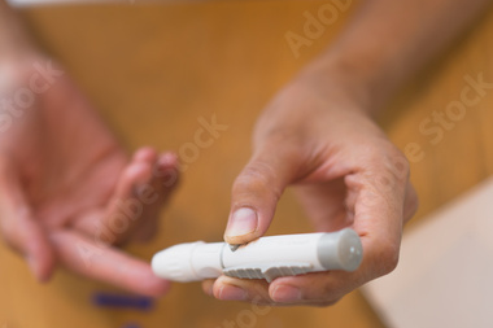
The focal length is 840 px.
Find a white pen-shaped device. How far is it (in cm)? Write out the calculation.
Location: (262, 257)
Opposite edges: (153, 265), (361, 249)
Span in pixels = √((361 - 153)² + (265 - 249)²) = 209 px
Real span ≈ 9.8 cm
Depth = focal length × real span / span in pixels = 840 × 9.8 / 209 = 39.4 cm
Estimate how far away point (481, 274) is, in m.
0.504
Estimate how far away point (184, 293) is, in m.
0.540
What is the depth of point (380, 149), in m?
0.449
